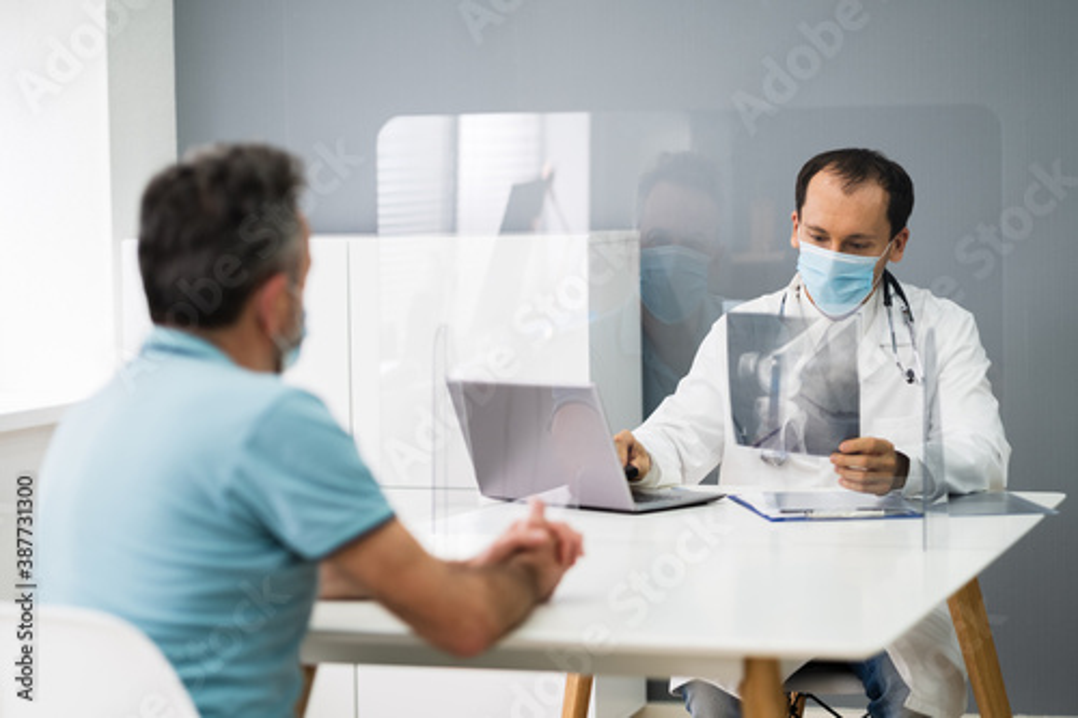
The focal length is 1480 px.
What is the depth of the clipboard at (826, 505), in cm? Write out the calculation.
Opposite edges: (738, 504), (920, 499)
Physical span ≈ 30.9 cm
Span in the image = √((920 - 738)² + (504 - 499)²) = 182 px
Distance from the camera = focal length · physical span / span in the image = 1480 · 30.9 / 182 = 251.3 cm
